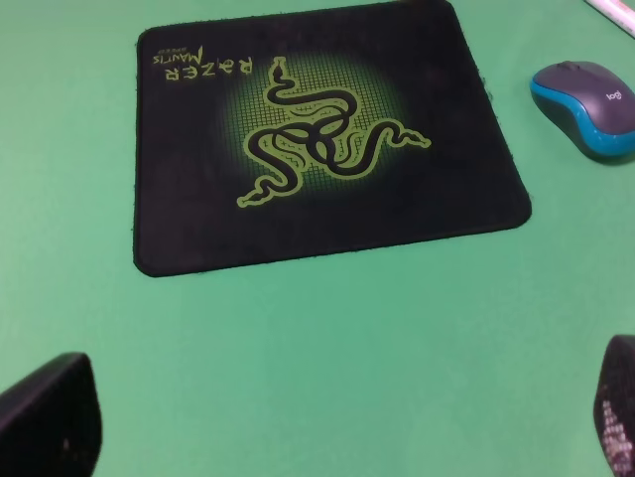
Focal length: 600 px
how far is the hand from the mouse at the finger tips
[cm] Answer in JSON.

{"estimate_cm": 38.3}

